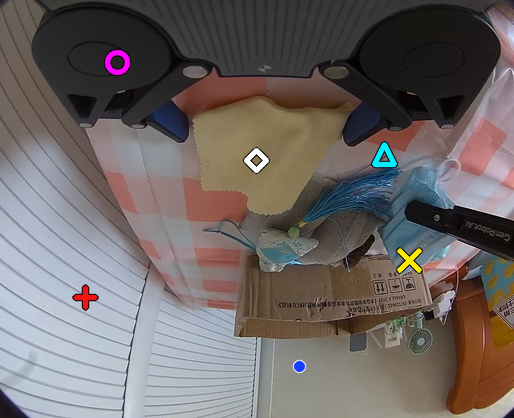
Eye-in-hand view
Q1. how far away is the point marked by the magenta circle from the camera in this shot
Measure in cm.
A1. The point marked by the magenta circle has a depth from the camera of 4.6 cm.

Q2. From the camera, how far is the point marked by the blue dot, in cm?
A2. The estimated depth of the point marked by the blue dot from the camera is 85.8 cm.

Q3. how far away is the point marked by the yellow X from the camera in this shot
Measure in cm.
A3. The scene depth at the point marked by the yellow X is 18.7 cm.

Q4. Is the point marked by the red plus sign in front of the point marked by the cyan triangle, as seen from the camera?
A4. nope

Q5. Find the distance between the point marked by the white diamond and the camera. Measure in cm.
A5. The point marked by the white diamond appears at a camera distance of 13.9 cm.

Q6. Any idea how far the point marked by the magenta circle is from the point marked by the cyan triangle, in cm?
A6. The point marked by the magenta circle and the point marked by the cyan triangle sit about 17.3 cm from each other.

